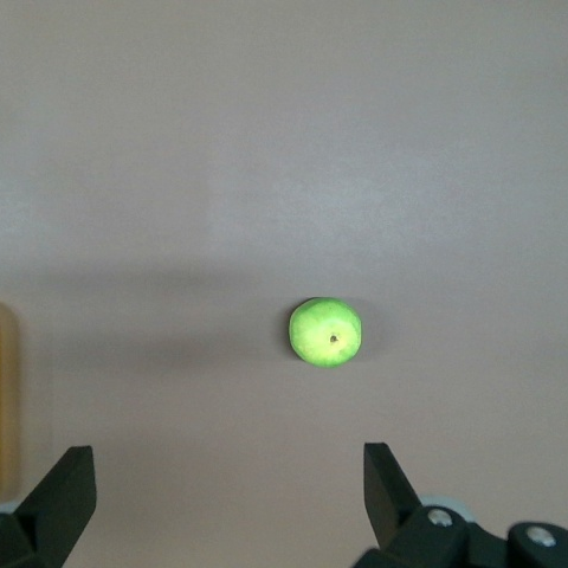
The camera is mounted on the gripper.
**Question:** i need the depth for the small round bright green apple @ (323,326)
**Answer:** 48.3 cm

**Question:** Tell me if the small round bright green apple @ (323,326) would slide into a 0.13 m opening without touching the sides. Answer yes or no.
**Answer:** yes

